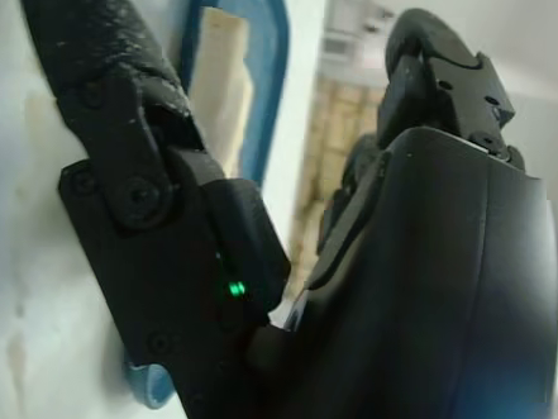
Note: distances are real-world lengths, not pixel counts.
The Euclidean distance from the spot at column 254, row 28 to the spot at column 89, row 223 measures 25 cm.
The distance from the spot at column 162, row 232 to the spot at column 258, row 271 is 2 cm.
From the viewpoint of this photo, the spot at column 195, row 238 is 7 cm away.
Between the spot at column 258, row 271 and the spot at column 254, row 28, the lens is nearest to the spot at column 258, row 271.
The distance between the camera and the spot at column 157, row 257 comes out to 7 cm.
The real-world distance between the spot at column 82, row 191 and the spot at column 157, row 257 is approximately 2 cm.
